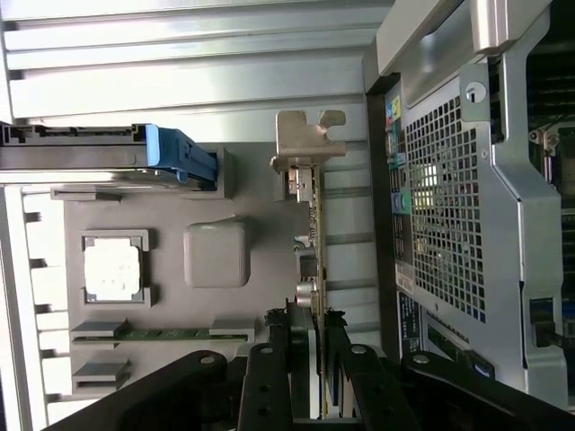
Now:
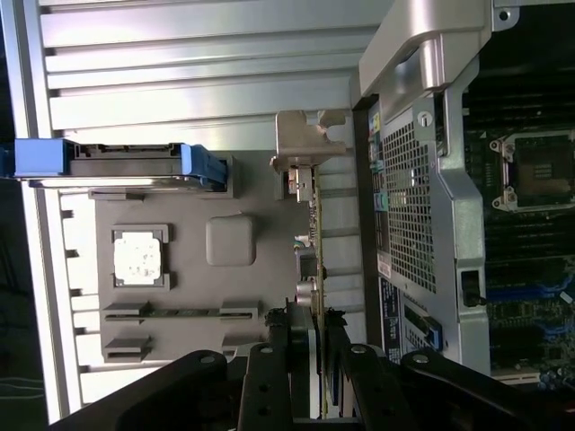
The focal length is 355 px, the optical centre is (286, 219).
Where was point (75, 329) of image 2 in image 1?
[41, 351]
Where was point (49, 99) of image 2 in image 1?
[10, 81]
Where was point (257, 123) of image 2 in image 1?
[255, 110]
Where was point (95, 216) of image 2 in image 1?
[64, 220]
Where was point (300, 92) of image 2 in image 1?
[304, 74]
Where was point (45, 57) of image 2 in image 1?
[4, 33]
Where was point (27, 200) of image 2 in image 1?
out of view
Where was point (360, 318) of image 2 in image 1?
[375, 337]
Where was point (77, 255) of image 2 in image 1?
[45, 265]
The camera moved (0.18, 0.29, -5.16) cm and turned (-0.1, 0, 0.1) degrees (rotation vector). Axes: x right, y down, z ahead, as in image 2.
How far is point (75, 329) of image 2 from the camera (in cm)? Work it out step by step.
Match in image 1: (41, 351)
Lens distortion: small
Without the rotation = (41, 351) rotated by (0.1, 0, -0.1) degrees = (41, 351)
Shift in x = 41 − 75 = -34 px
Pixels from centre = 41 − 286 = -245 px
Depth = (focal length × move right − pixels from centre × move ahead) ÷ shift = (355 × 0.18 − (-245) × (-5.16)) ÷ (-34) = (63.9 − 1264.2) ÷ (-34) = -1200.3 ÷ (-34) = 35.3 cm
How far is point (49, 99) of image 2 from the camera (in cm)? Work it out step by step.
Match in image 1: (10, 81)
Lens distortion: small
Without the rotation = (10, 81) rotated by (0.1, 0, -0.1) degrees = (10, 81)
Shift in x = 10 − 49 = -39 px
Pixels from centre = 10 − 286 = -276 px
Depth = (focal length × move right − pixels from centre × move ahead) ÷ shift = (355 × 0.18 − (-276) × (-5.16)) ÷ (-39) = (63.9 − 1424.16) ÷ (-39) = -1360.26 ÷ (-39) = 34.9 cm
